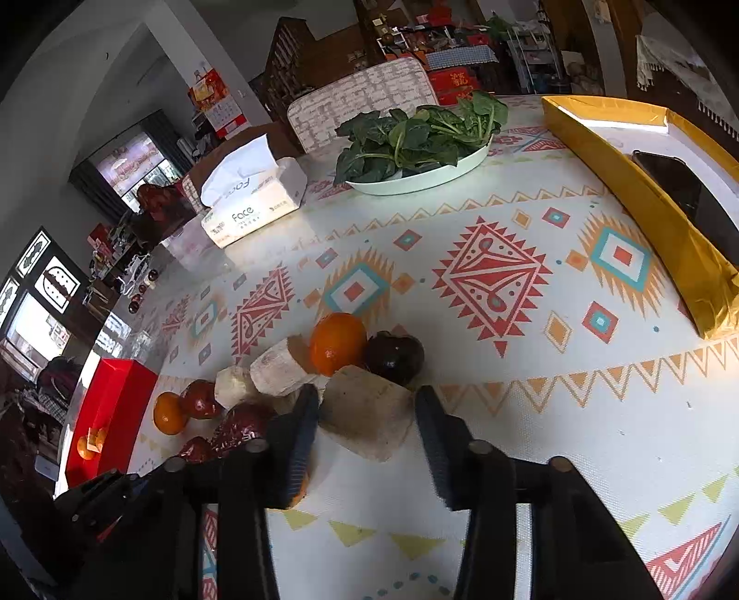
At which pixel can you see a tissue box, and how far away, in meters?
[250, 203], 0.310 meters

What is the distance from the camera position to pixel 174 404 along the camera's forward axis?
17.2cm

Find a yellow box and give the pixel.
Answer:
(647, 203)

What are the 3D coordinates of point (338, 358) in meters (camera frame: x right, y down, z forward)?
(-0.013, 0.019, 0.134)

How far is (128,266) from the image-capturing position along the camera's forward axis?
0.70 m

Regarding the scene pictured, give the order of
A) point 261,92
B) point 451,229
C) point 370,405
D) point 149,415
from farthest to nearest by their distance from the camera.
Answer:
point 261,92
point 149,415
point 451,229
point 370,405

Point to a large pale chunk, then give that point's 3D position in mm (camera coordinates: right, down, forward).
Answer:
[367,418], at (1, 38, 103)

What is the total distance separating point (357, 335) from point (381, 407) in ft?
0.14

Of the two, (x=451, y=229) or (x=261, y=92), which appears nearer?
(x=451, y=229)

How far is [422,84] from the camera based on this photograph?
1.788 feet

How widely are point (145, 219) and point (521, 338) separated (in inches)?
156.87

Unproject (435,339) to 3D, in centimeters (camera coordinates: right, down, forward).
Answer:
(3.7, 1.1, 14.5)

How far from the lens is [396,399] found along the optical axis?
107mm

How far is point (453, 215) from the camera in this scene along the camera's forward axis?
0.655ft

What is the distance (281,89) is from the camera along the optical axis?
2550 mm

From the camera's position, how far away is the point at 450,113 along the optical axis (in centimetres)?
20.1

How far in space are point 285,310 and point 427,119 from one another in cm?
20.9

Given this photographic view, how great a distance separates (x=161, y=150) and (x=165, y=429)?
7120 millimetres

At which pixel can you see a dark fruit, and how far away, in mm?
[397,356], 123 mm

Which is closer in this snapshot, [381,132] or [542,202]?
[542,202]

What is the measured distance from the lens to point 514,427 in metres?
0.10
